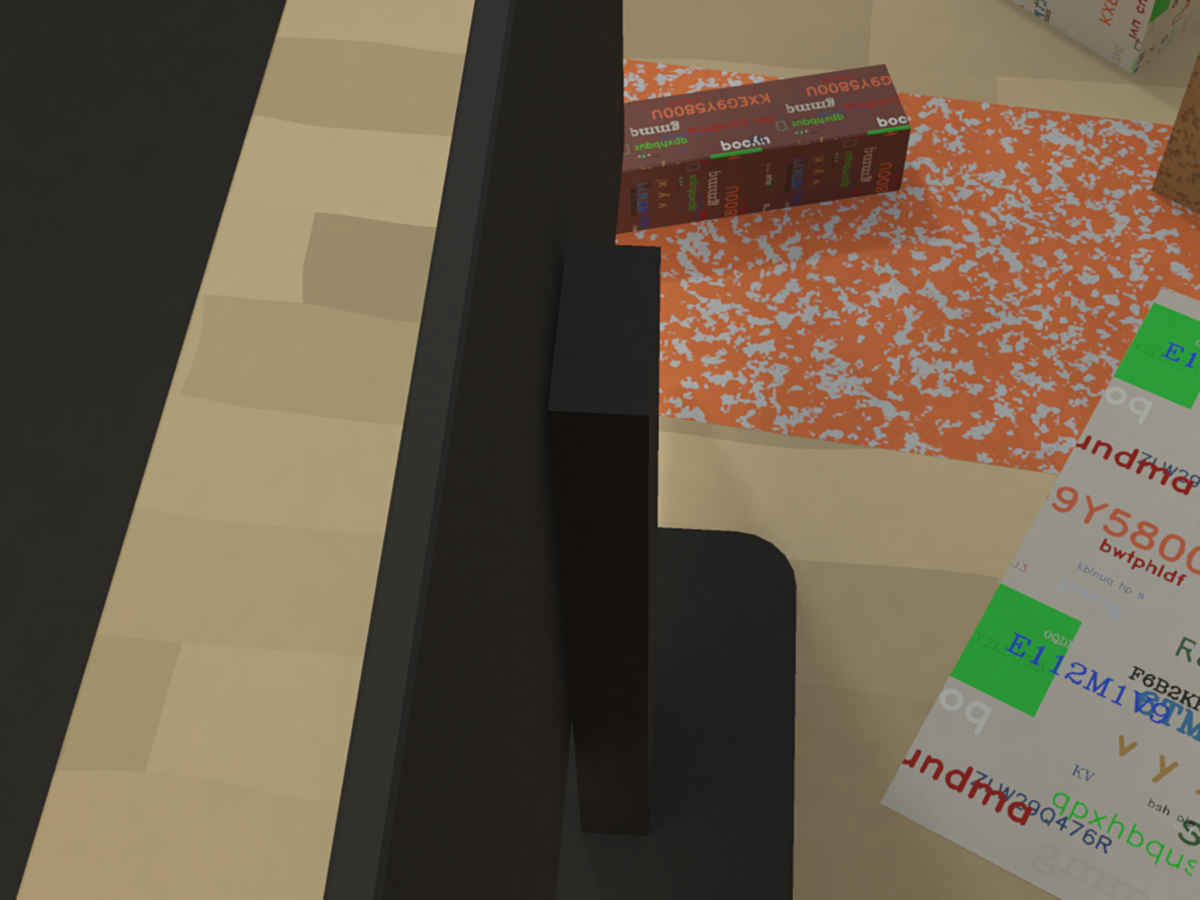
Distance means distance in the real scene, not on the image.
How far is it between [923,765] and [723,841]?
0.285 feet

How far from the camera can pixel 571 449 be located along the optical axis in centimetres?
44.4

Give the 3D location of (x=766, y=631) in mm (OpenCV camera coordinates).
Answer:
(67, 73, 699)

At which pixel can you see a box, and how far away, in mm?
[761,147], 804 mm

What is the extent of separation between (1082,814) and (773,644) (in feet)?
0.439

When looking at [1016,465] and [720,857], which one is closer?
[720,857]

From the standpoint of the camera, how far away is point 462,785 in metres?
0.314

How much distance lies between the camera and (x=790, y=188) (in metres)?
0.829

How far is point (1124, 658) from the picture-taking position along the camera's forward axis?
2.296 feet

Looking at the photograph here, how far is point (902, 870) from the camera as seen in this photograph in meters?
0.652

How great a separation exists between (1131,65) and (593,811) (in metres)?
0.492

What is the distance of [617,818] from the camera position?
640 mm

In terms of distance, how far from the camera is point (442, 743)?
0.286 metres

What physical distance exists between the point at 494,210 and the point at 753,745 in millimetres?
393

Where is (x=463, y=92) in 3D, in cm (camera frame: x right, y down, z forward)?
(-2.5, -6.6, 32.1)

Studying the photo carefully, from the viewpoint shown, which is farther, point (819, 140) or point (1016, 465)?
point (819, 140)

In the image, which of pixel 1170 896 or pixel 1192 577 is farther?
pixel 1192 577

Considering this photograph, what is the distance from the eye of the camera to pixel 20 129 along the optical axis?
6.320 ft
